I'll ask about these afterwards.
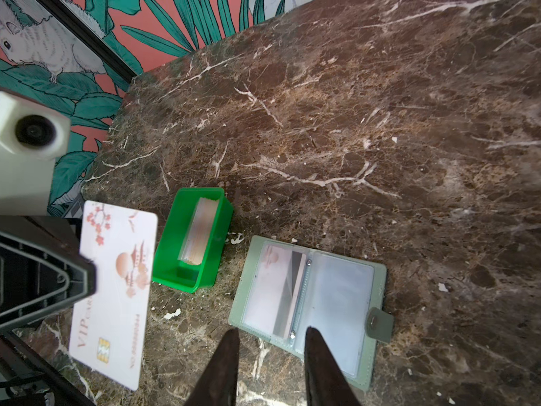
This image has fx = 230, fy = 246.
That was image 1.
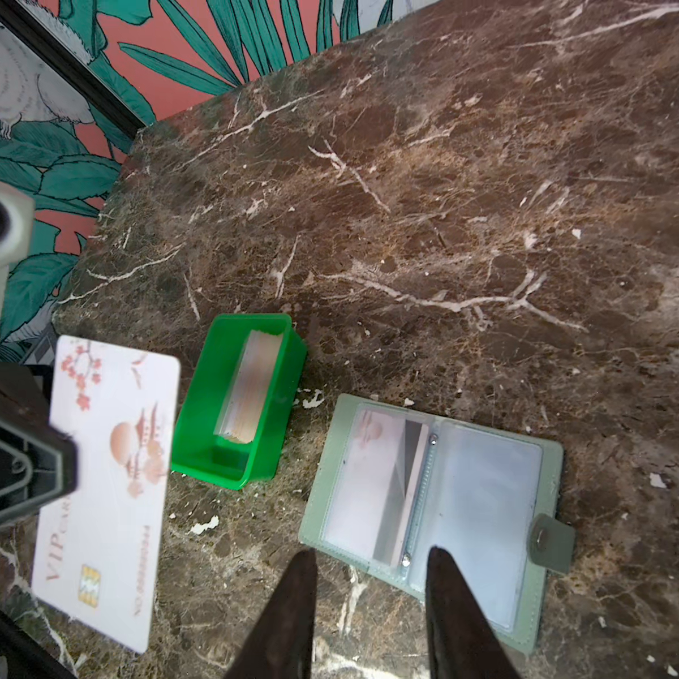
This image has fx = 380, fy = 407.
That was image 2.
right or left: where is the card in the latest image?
left
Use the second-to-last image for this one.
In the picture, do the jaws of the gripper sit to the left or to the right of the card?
right
